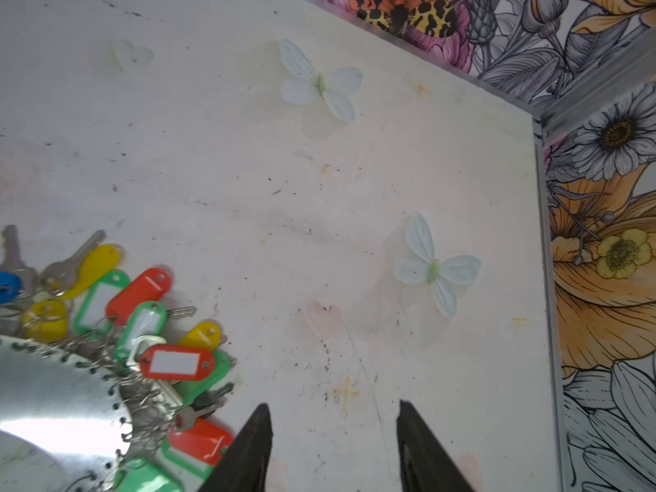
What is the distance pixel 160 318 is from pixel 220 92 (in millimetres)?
219

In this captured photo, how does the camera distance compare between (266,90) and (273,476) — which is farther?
(266,90)

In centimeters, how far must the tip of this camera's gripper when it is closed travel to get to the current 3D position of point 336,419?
16.6

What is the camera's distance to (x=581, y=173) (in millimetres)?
428

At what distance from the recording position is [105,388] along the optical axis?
0.197 metres

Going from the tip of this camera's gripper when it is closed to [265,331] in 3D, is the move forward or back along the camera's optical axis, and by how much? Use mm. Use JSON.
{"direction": "forward", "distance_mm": 148}

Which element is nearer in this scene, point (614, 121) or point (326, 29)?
point (326, 29)

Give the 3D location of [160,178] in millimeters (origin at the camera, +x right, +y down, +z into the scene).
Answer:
(-150, -56, 253)

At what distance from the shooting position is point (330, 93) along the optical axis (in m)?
0.342

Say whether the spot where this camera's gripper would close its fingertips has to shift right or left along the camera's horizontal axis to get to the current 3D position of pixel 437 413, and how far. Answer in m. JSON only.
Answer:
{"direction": "right", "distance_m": 0.106}

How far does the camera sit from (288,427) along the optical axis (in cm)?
22.2

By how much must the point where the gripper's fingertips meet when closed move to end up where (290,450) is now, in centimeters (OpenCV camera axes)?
(-3.1, 10.0, 12.6)

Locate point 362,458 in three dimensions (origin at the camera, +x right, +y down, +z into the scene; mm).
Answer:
(30, 172, 230)

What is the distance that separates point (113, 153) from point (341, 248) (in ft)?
0.717

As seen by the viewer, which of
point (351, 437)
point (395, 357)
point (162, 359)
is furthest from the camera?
point (395, 357)

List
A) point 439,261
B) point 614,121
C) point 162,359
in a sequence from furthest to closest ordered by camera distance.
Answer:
point 614,121 > point 439,261 > point 162,359

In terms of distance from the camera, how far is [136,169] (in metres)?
0.250

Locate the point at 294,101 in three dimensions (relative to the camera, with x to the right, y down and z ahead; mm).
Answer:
(-37, -152, 323)

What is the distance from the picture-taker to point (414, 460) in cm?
6.6

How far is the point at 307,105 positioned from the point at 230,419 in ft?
0.998

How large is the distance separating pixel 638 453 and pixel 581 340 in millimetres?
121

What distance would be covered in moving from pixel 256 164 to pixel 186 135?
0.225 ft

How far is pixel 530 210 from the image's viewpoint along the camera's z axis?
38.3 cm

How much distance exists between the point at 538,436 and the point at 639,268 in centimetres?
23.1

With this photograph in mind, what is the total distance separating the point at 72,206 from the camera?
227 millimetres

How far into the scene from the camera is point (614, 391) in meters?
0.316
